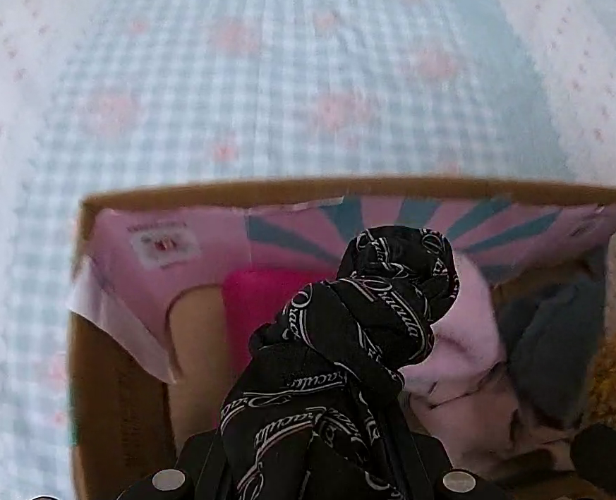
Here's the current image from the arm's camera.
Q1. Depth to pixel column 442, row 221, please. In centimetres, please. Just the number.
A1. 19.6

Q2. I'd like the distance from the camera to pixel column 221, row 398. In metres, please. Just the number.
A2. 0.221

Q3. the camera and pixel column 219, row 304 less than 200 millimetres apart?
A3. Nope

